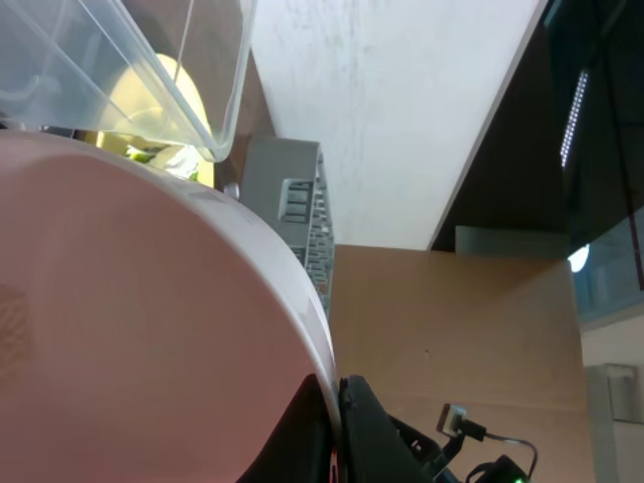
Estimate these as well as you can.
the point at <523, 303> depth from viewpoint (m):
1.225
distance between the point at <633, 388> and the point at <411, 412> (m):
2.073
estimated depth of the point at <633, 388> (m):
2.447
distance camera to the point at <373, 168> (m):
0.877
3D distance between the point at <544, 136> and the point at <482, 240> (m):
0.594
